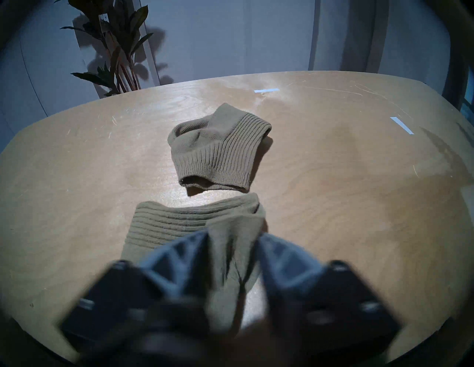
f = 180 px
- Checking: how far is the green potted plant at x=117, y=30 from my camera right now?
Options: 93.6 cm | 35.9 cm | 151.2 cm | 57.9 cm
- 93.6 cm
